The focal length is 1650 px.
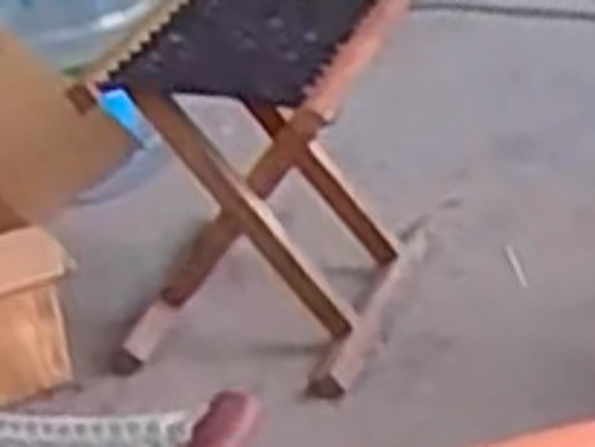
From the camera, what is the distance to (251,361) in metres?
1.755

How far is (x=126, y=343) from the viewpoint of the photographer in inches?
68.53

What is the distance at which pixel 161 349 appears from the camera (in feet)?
5.759

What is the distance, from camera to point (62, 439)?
0.970 meters

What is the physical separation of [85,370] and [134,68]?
1.055 ft

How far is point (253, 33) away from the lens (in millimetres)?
1719

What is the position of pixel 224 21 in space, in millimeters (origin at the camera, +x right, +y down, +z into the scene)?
(-73, -205, 1715)

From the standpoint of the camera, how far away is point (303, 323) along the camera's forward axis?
1.746 meters

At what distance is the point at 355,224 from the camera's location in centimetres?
177.2

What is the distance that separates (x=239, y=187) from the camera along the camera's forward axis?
167.9cm

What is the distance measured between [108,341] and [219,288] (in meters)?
0.129

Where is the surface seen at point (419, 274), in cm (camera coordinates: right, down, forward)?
(13.2, 5.5, 178.4)

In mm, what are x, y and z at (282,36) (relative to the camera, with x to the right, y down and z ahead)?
(-14, -189, 1695)

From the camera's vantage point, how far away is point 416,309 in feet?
5.798

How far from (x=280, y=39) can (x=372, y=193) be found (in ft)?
1.341
